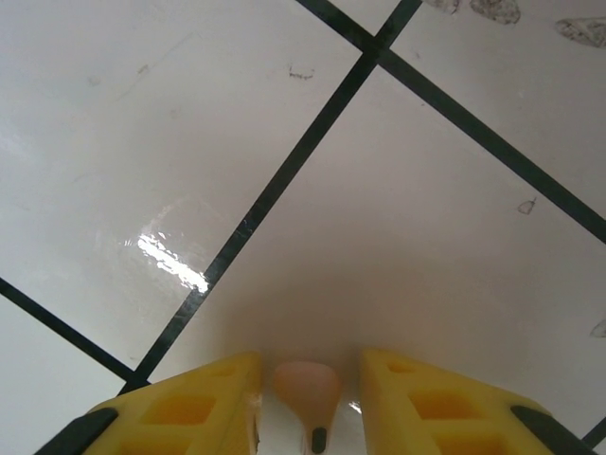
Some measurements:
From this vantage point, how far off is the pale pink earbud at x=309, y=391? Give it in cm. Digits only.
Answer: 8.8
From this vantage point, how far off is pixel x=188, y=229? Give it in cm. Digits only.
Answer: 8.9
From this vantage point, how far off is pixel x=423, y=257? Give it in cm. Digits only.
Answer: 8.7
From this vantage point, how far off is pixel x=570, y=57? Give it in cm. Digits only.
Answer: 7.8
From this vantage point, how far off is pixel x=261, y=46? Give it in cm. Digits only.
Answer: 8.1
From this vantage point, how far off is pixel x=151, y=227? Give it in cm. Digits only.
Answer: 9.0
